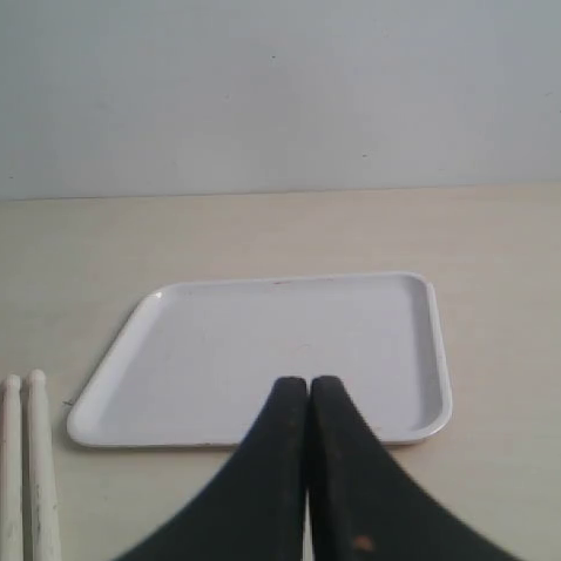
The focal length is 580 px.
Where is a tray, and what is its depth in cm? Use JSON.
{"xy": [142, 317], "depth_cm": 50.9}
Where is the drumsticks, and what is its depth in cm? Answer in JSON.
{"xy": [42, 472], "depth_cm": 37.8}
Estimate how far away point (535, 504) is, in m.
0.31
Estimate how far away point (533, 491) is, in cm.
32.0
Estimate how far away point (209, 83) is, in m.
0.68
